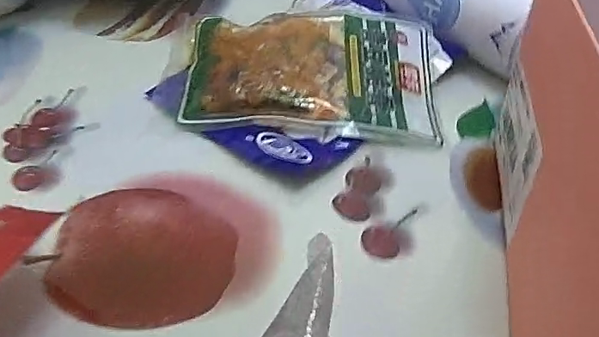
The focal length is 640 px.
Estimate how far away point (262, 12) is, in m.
0.427
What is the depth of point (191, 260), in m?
0.271
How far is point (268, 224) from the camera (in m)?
0.289
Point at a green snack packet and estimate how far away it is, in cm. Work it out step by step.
Pixel: (339, 71)
Edges: (191, 63), (434, 81)
Span in pixels = sqrt((434 - 191)^2 + (81 - 63)^2) = 244 px
Physical span: about 14.3 cm
Distance from the camera = focal length * physical span / span in pixels = 640 * 14.3 / 244 = 37.5 cm
